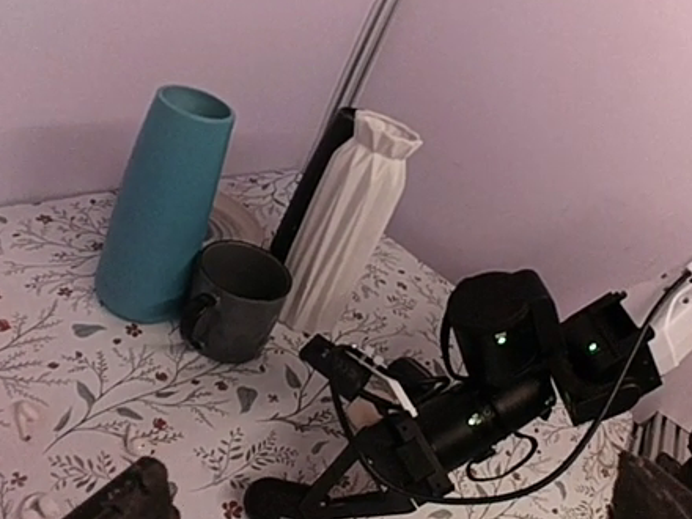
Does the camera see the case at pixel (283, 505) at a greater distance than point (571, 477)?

No

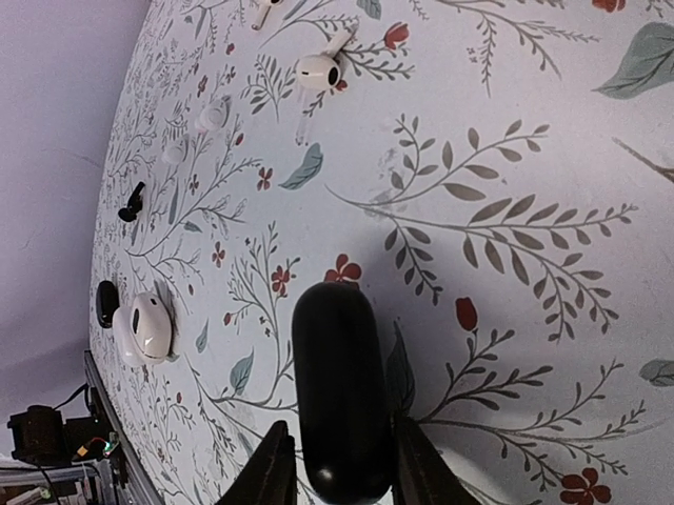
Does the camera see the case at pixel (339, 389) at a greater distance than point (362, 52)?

No

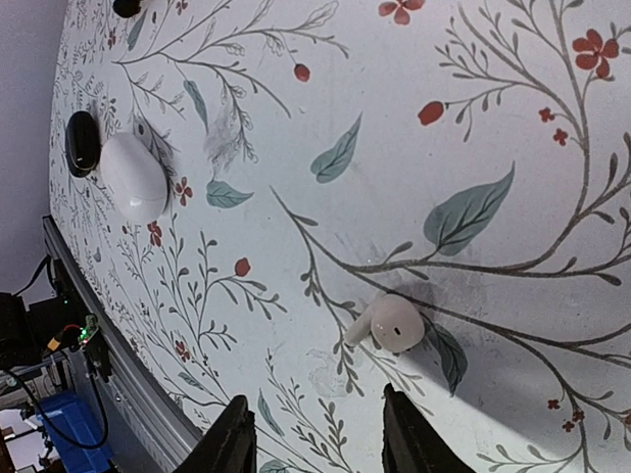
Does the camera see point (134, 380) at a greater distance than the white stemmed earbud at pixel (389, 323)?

Yes

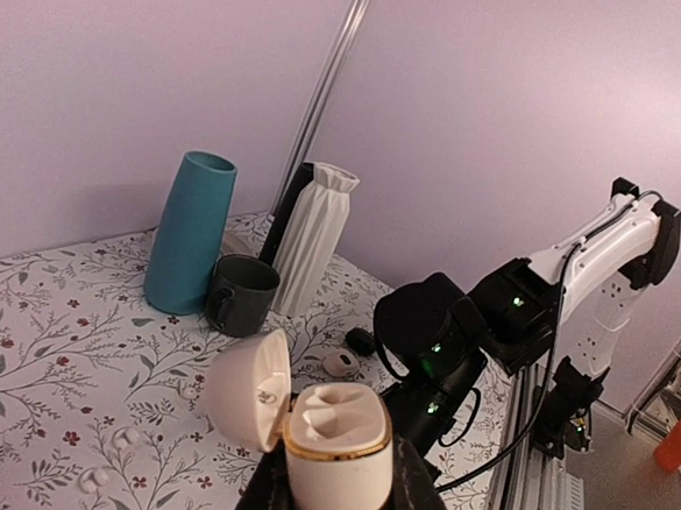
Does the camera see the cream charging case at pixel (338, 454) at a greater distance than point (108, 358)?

No

